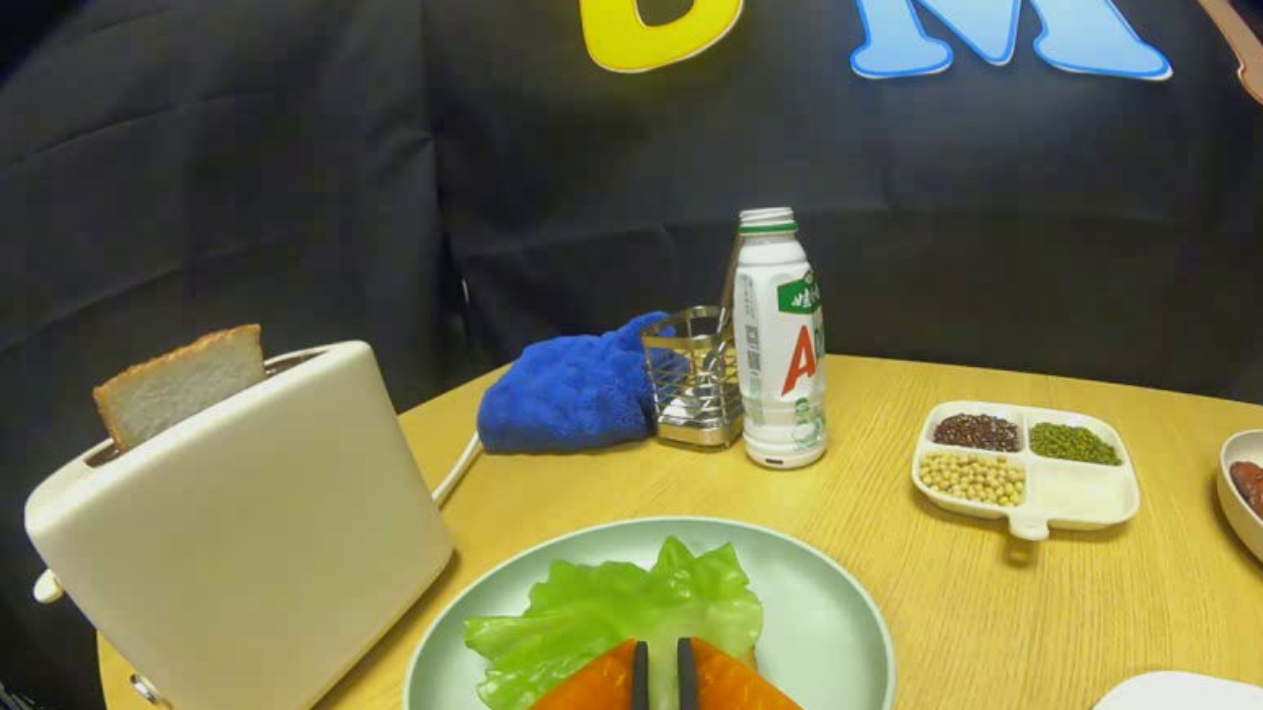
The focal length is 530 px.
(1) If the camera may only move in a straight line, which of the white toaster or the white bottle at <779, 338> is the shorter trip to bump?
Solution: the white toaster
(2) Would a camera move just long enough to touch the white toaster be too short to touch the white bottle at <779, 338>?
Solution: yes
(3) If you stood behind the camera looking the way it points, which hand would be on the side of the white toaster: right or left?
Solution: left
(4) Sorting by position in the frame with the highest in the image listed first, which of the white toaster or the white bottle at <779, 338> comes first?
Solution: the white bottle
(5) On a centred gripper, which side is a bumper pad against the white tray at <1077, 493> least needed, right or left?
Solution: left
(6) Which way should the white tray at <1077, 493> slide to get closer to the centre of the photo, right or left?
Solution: left
